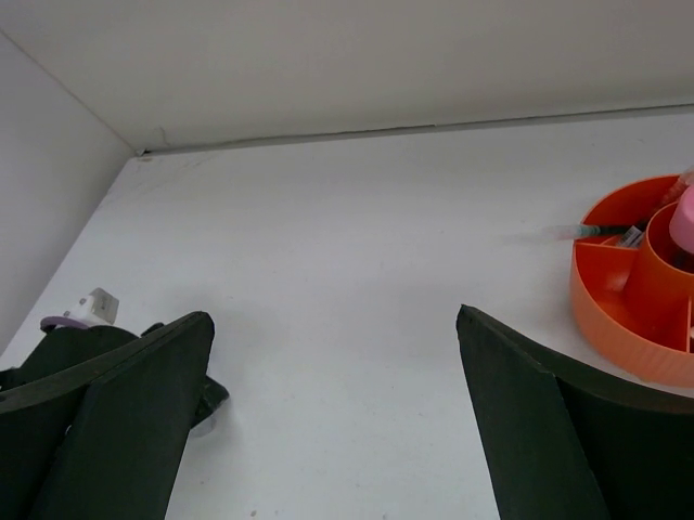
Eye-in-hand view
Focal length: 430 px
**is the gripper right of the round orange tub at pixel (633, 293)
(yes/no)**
No

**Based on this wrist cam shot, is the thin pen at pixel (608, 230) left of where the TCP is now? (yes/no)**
No

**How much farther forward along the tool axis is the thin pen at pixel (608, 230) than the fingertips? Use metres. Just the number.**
0.151

